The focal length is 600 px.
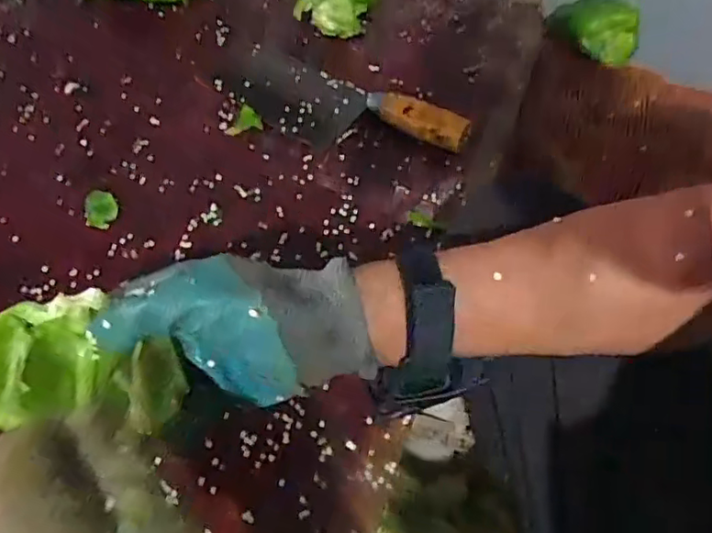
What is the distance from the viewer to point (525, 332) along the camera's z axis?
1.027 feet

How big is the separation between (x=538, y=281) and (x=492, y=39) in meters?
0.427

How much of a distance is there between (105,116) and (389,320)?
1.310ft

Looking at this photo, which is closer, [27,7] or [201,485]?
[201,485]

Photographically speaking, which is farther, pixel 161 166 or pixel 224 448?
pixel 161 166

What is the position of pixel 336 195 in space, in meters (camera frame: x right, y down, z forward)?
(-0.017, -0.061, 0.525)

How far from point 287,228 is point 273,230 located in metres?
0.011

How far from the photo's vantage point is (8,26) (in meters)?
0.618

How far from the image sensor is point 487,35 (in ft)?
2.113

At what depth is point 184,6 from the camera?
0.632 m

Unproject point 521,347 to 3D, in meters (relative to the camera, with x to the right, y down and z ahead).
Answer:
(0.088, 0.043, 0.318)

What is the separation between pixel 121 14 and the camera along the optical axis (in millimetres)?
628

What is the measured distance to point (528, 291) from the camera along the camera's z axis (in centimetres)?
30.2

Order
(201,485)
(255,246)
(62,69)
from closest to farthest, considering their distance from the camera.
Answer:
(201,485) → (255,246) → (62,69)

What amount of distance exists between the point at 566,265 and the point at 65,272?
14.87 inches

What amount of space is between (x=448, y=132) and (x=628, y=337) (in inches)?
11.02

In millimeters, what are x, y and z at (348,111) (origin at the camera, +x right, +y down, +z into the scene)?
(-7, -143, 560)

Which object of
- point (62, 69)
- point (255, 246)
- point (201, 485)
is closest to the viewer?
point (201, 485)

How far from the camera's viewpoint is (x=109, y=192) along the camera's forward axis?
0.509 meters

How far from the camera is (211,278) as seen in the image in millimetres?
288

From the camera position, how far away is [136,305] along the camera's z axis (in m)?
0.290

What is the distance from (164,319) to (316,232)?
0.232 metres

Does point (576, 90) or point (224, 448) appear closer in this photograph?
point (224, 448)
